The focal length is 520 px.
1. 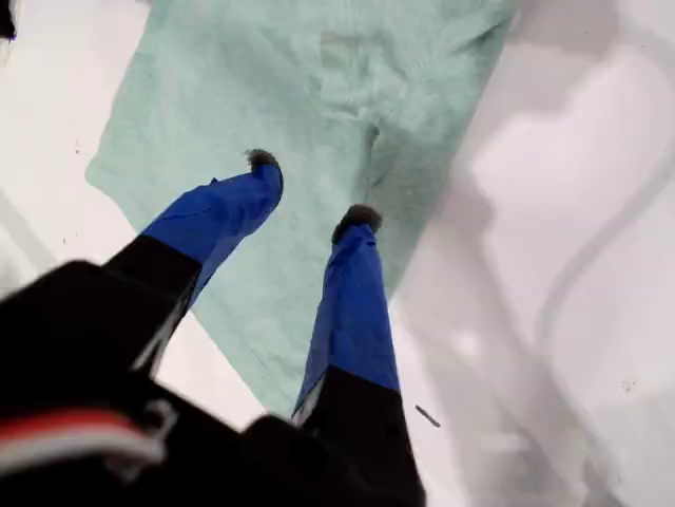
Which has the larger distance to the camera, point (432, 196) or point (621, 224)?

Point (432, 196).

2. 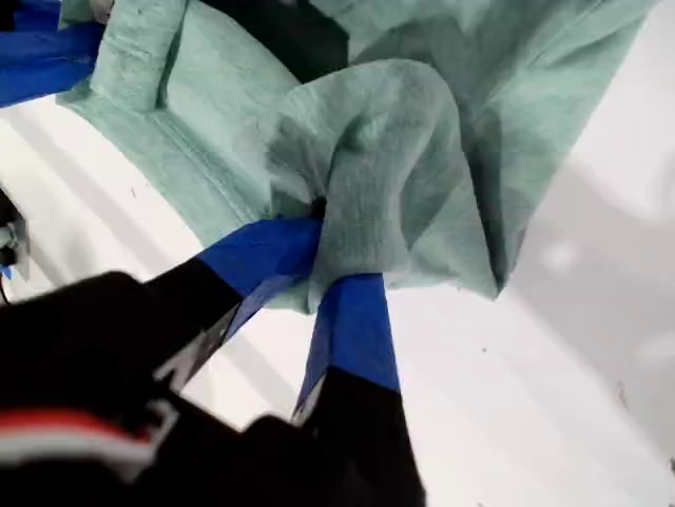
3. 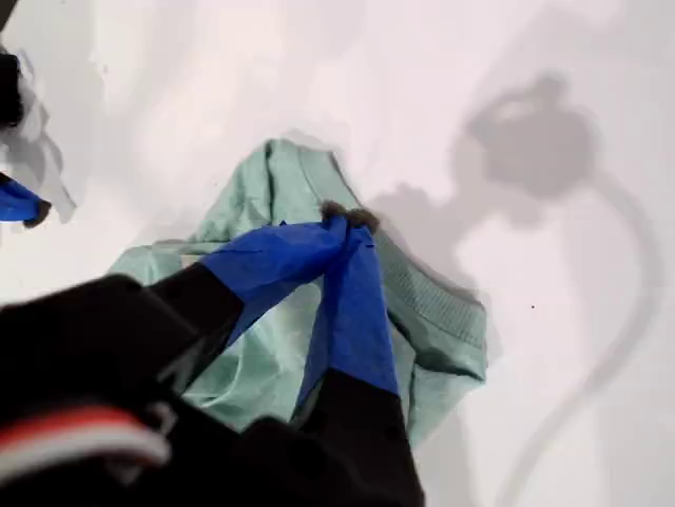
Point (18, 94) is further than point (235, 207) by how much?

139 millimetres.

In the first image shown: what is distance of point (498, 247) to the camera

249 millimetres.

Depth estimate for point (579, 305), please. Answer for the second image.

174 millimetres.

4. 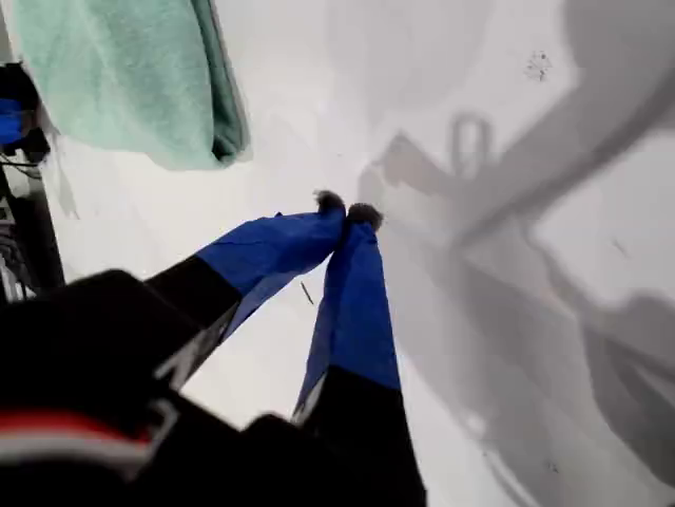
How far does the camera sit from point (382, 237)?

185 millimetres.

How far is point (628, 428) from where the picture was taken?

138 millimetres.

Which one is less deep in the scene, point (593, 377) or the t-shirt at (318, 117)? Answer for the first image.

Point (593, 377).

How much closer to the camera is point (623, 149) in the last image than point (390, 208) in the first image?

154 millimetres.

